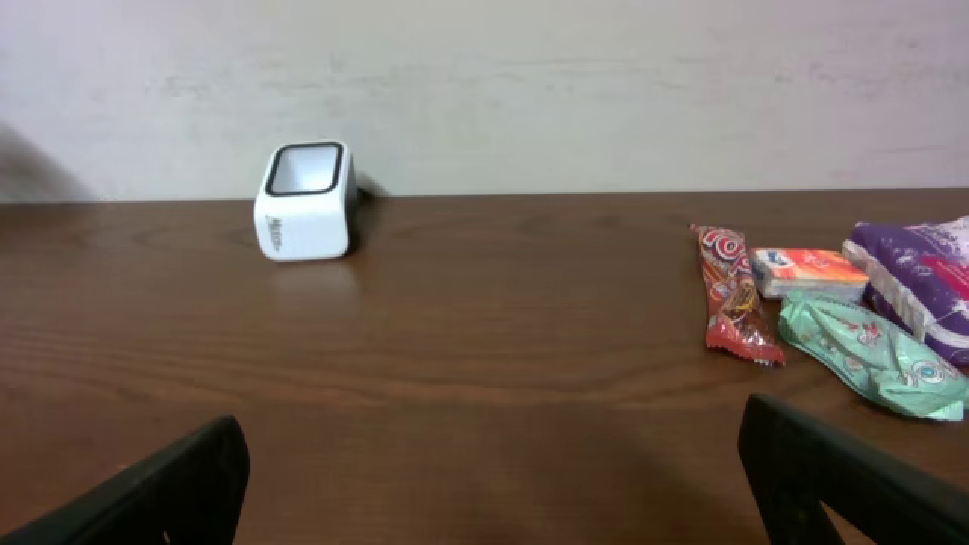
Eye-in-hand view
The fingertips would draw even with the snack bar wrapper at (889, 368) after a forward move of 6.8 in.
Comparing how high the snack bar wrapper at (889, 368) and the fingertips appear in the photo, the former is higher.
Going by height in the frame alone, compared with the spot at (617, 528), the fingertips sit higher.
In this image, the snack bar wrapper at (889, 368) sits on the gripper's right.
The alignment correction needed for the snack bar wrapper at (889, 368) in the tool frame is 9.7 in to the right and 4.1 in down.
